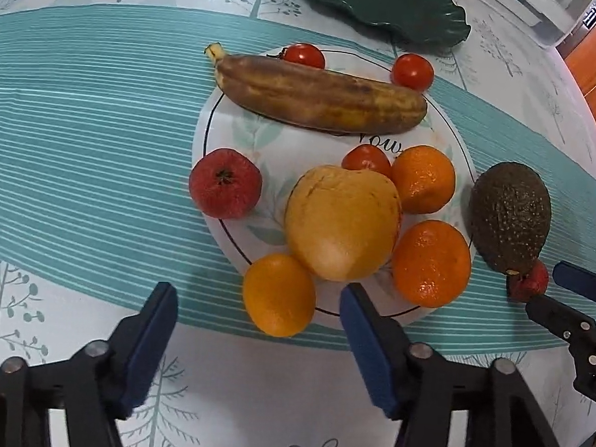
> Which side of the red fruit located at (224, 183) needs a block so the orange located at (431, 263) can't slide sideways into it, right or left, from the camera's view?
A. left
B. right
B.
> If a wiper moved leftward across the whole photo, which would it pass later, the orange located at (431, 263) or the red fruit located at (224, 183)?
A. the red fruit
B. the orange
A.
